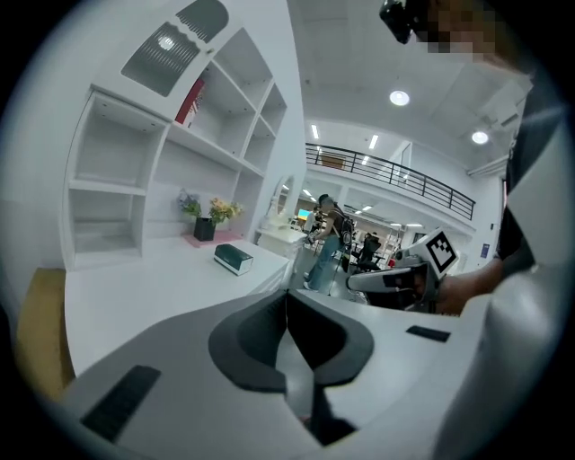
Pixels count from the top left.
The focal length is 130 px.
Query: Give me the difference in range between the surface at 322,170 and the surface at 184,204, the first being farther.
Options: 3.52 meters | 2.42 meters
Result: 3.52 meters
Query: Which is the more distant of the surface at 196,265 and the surface at 340,137?
Options: the surface at 196,265 | the surface at 340,137
Result: the surface at 340,137
Query: Who is nearer to the camera, the surface at 237,280 or the surface at 371,141?
Options: the surface at 237,280 | the surface at 371,141
Result: the surface at 237,280
Query: What distance separates the surface at 372,148 from the camera?
Options: 4.27 meters | 2.21 meters | 1.14 meters | 8.26 meters
Result: 4.27 meters
Query: The surface at 340,137 from the surface at 184,204, distance?
Options: 5.66 meters | 2.89 meters | 11.08 meters | 21.71 meters
Result: 5.66 meters
